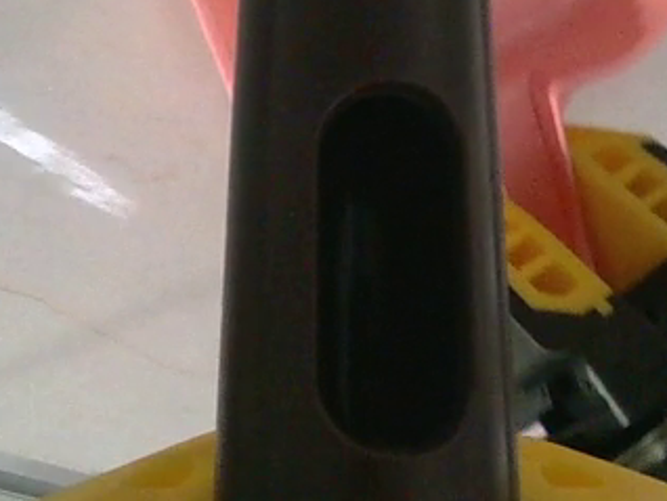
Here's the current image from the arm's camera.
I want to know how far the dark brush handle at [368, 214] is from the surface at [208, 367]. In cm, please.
approx 22.9 centimetres

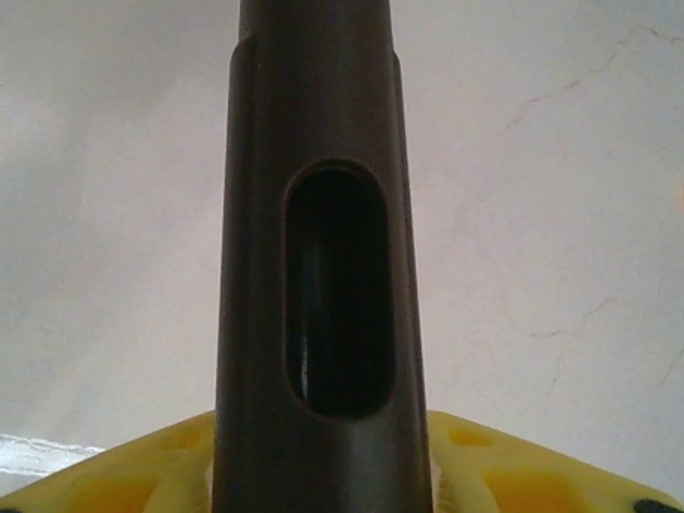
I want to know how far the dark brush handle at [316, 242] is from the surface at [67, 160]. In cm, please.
approx 22.3 centimetres

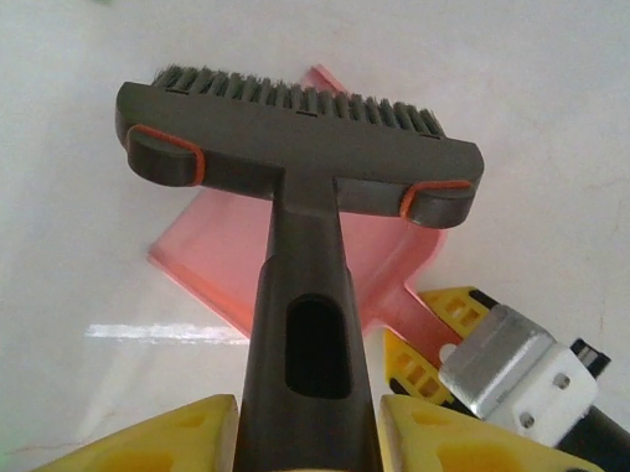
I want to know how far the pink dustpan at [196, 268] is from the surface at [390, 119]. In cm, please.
approx 13.9 centimetres

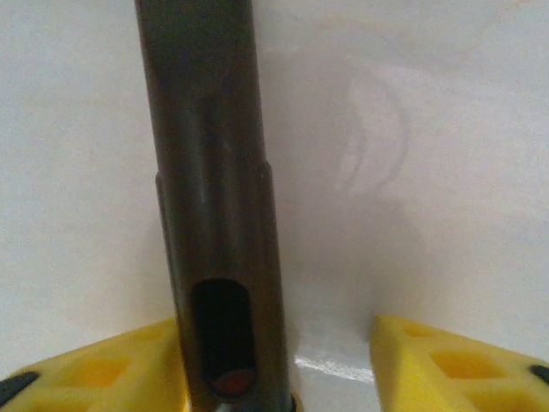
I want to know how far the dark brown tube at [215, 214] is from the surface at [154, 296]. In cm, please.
approx 4.3 centimetres

